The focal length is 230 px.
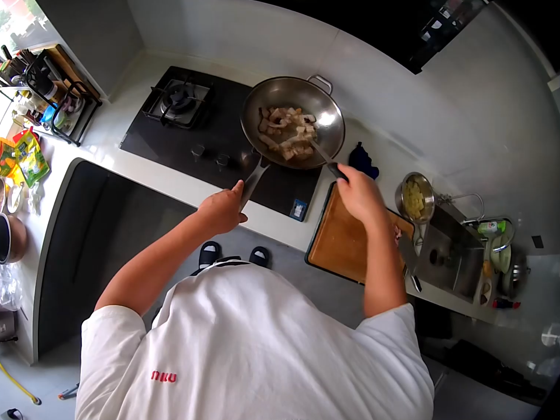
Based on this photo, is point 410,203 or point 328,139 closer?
point 328,139

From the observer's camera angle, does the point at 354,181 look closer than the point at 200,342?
No

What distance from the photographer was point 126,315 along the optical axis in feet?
0.822

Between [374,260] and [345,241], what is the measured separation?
0.362 m

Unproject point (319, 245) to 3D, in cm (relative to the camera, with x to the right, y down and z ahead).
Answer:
(13.7, 12.1, 76.5)

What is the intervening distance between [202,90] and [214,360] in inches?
35.44

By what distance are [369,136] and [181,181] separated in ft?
3.872

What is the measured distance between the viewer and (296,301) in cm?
33.3

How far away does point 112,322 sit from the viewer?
22.6cm

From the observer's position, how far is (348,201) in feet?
1.437

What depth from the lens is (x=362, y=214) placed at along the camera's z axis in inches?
16.13

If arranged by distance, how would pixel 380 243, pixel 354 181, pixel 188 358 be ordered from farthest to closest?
pixel 354 181
pixel 380 243
pixel 188 358

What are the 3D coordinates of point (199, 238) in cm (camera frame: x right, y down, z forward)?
(-14.6, 5.3, 39.3)

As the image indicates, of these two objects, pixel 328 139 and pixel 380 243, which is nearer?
pixel 380 243

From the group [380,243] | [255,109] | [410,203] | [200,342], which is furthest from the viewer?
[410,203]

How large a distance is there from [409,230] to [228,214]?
2.585ft

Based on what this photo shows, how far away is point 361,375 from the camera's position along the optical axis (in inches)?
7.62

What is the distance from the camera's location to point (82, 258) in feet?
2.884

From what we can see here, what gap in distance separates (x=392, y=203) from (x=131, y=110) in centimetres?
111.9

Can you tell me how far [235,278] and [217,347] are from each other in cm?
17.8

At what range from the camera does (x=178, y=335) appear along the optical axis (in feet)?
0.733

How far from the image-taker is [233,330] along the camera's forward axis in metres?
0.253

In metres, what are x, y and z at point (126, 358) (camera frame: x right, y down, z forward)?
(-0.173, 0.175, 0.177)
